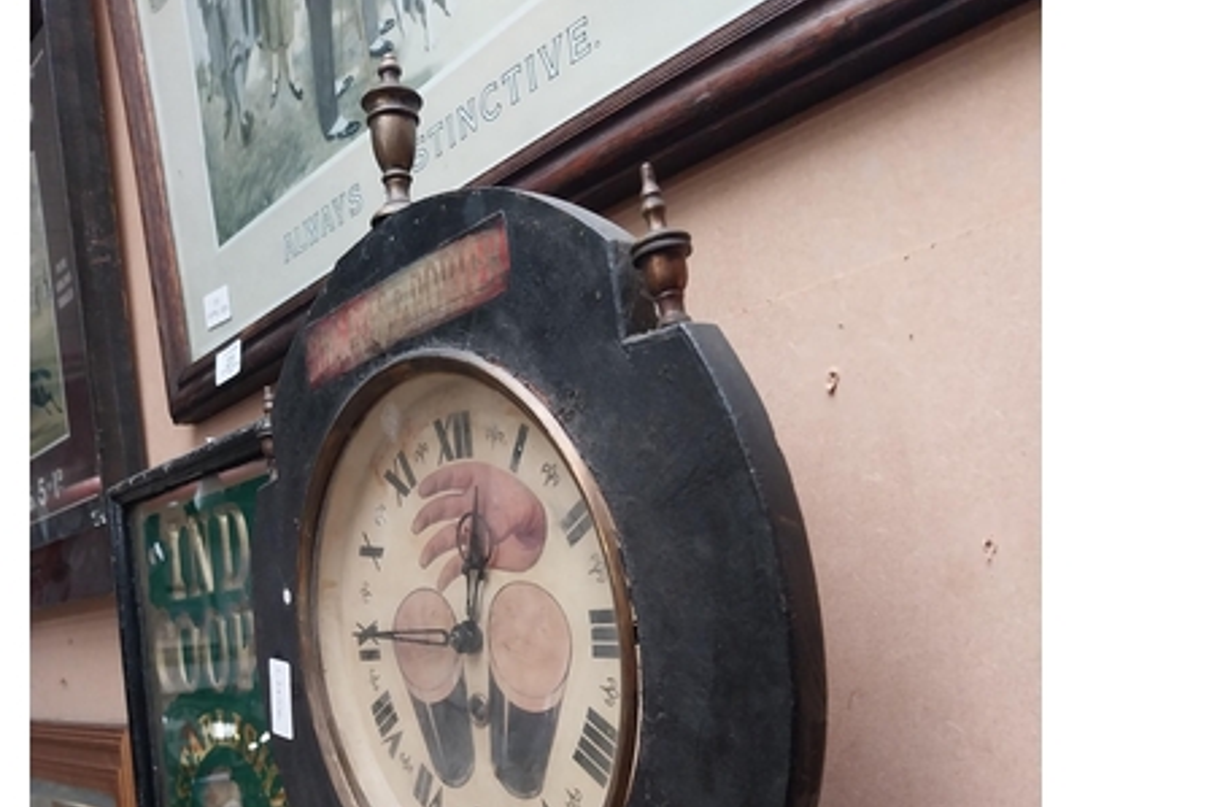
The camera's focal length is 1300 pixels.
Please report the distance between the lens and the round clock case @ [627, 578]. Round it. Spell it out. sixty centimetres
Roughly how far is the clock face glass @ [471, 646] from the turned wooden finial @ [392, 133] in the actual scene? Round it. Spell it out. twenty-nine centimetres
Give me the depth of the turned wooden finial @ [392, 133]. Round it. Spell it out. seventy-four centimetres
